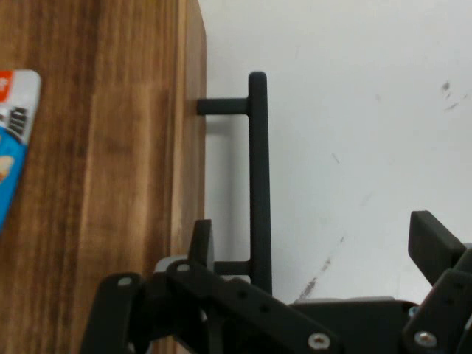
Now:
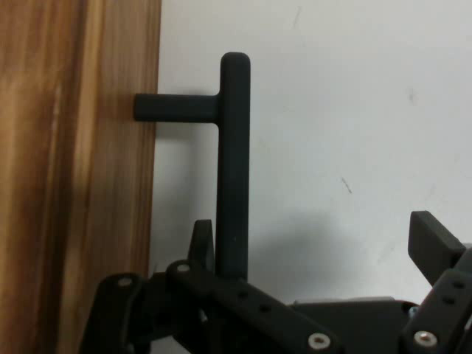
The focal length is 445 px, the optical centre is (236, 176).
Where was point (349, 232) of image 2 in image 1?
[336, 192]
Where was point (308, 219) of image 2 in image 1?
[308, 184]
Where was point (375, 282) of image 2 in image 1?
[354, 222]
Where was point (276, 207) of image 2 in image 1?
[286, 178]
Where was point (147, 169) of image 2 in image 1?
[203, 155]
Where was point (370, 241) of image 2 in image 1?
[350, 197]
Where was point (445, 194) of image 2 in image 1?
[398, 164]
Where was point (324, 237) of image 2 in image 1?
[319, 195]
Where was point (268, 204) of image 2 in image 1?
[281, 176]
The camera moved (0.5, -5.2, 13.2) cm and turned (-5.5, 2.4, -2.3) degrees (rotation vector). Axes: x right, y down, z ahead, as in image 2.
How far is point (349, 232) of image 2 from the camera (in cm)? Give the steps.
Same point in image 1: (336, 192)
Lens distortion: small
Corrected for the turn = (336, 192) rotated by (5.5, -2.4, 2.3) degrees = (317, 153)
Disparity in y = 153 - 232 = -79 px
Pixels from centre = 153 - 176 = -23 px
Depth = (focal length · move down - pixels from centre · move ahead) / disparity = (445 · (-5.2) - (-23) · 13.2) / (-79) = (-2314 - (-303.6)) / (-79) = -2010.4 / (-79) = 25.4 cm
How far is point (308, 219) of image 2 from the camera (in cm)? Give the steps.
Same point in image 1: (308, 184)
Lens distortion: small
Corrected for the turn = (308, 184) rotated by (5.5, -2.4, 2.3) degrees = (290, 144)
Disparity in y = 144 - 219 = -75 px
Pixels from centre = 144 - 176 = -32 px
Depth = (focal length · move down - pixels from centre · move ahead) / disparity = (445 · (-5.2) - (-32) · 13.2) / (-75) = (-2314 - (-422.4)) / (-75) = -1891.6 / (-75) = 25.2 cm
